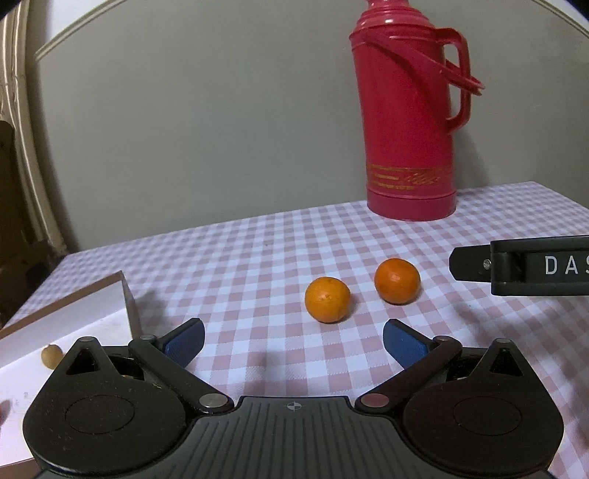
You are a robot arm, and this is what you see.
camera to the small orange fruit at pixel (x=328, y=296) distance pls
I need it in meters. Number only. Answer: 0.215
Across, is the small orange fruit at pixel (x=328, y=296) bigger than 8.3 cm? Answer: No.
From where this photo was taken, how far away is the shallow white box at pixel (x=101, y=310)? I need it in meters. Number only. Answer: 0.261
